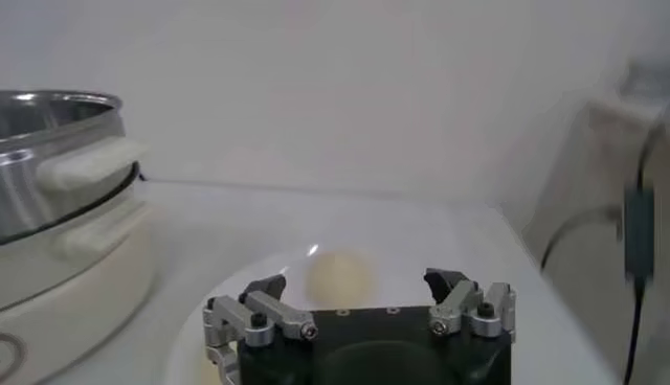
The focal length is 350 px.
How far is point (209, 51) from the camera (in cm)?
58.6
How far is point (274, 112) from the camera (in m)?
0.619
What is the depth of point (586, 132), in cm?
55.7
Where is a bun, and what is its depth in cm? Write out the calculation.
Location: (340, 277)
Opposite edges: (306, 279), (373, 279)
Size in pixels = 373 - 306 = 67 px
Physical size ≈ 8.2 cm
Distance = focal length × physical size / size in pixels = 350 × 8.2 / 67 = 42.8 cm
